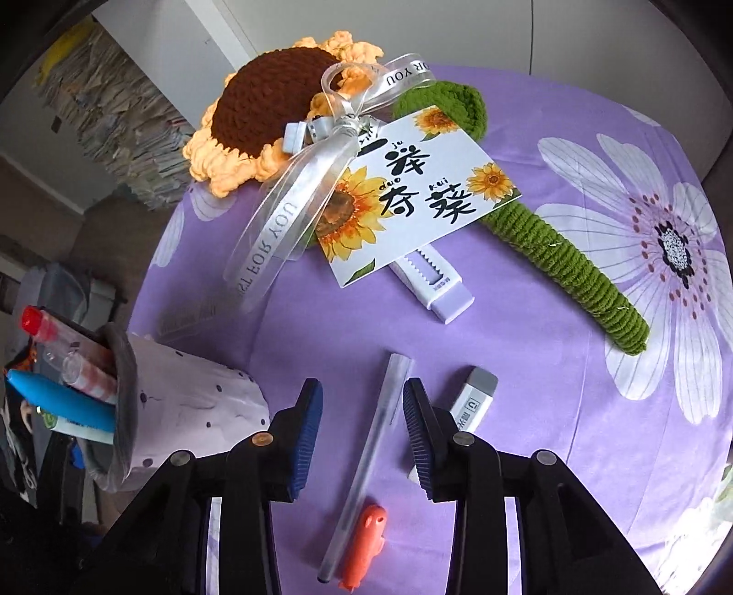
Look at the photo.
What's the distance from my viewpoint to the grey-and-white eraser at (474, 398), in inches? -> 4.8 inches
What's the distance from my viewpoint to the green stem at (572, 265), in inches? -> 4.5 inches
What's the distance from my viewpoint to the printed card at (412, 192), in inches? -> 5.6 inches
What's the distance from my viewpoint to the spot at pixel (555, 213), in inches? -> 5.7 inches
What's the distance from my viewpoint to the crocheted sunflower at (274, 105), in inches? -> 6.4 inches
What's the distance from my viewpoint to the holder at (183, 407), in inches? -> 3.8 inches
